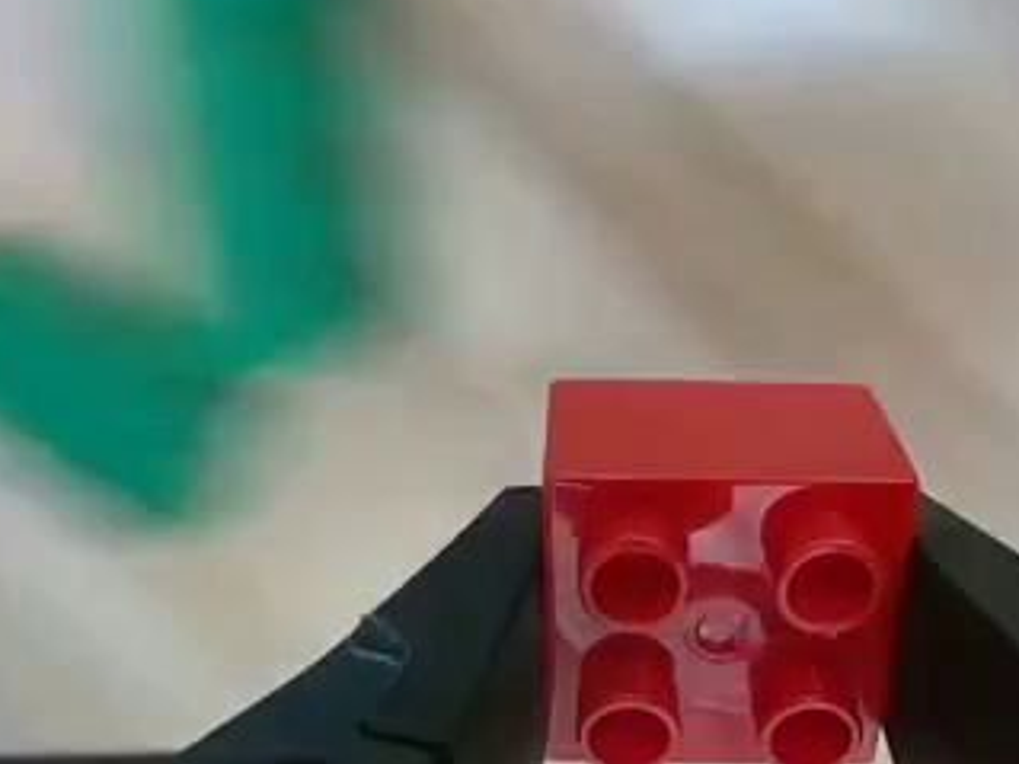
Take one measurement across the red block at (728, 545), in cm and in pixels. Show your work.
Real size ~ 3.5 cm
Endpoints: (725, 761), (731, 384)
Apparent size = sqrt((731 - 725)**2 + (761 - 384)**2) = 377 px
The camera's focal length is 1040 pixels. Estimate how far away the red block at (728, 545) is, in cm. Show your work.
Distance = focal length * real size / apparent size = 1040 * 3.5 / 377 = 9.7 cm
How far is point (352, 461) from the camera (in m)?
0.209
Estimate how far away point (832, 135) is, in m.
0.158
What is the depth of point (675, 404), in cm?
9.9
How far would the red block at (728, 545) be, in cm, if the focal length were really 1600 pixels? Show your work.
Distance = focal length * real size / apparent size = 1600 * 3.5 / 377 = 14.9 cm
